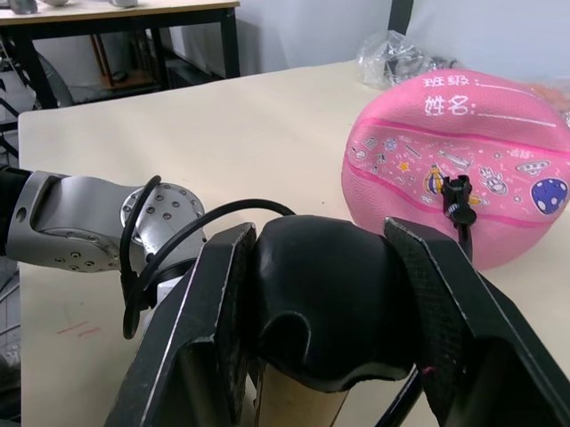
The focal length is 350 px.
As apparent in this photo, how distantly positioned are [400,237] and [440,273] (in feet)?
0.066

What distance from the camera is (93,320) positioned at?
10.11 inches

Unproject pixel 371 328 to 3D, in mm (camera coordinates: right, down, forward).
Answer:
(17, 23, 68)

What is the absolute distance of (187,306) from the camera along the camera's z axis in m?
0.061

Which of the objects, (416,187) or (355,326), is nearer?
(355,326)

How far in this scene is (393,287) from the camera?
76 mm

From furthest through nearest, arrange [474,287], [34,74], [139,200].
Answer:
[34,74]
[139,200]
[474,287]

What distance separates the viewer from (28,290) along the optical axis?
27.8 cm

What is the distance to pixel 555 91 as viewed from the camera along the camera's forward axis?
1.684 feet

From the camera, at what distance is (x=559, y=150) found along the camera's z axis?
221 mm

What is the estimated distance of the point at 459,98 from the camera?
24.6cm

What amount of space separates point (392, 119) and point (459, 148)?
0.168 ft

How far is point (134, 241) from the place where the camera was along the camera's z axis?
0.221 m

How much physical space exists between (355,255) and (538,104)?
234 millimetres

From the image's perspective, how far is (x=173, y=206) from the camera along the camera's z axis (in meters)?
0.239

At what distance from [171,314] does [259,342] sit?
0.74 inches

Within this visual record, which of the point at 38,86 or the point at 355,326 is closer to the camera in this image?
the point at 355,326

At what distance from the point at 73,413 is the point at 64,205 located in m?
0.127

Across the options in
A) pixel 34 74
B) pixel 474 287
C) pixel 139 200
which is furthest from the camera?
pixel 34 74

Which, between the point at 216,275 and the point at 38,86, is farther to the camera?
the point at 38,86

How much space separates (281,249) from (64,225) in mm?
190

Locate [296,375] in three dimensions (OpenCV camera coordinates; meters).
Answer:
(0.002, 0.031, 0.064)

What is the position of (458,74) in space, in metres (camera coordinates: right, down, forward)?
(0.130, -0.102, 0.257)
